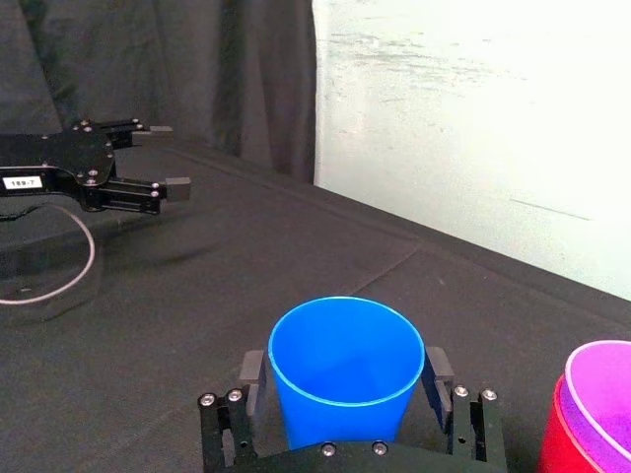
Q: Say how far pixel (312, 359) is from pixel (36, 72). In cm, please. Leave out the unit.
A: 67.1
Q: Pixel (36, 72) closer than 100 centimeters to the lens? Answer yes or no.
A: yes
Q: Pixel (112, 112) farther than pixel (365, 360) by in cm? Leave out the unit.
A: 49.6
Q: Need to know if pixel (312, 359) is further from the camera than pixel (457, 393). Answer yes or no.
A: yes
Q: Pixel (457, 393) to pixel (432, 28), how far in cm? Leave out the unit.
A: 66.2
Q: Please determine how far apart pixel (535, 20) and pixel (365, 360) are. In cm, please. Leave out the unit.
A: 59.1
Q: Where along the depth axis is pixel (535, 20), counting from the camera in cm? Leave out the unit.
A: 54.5
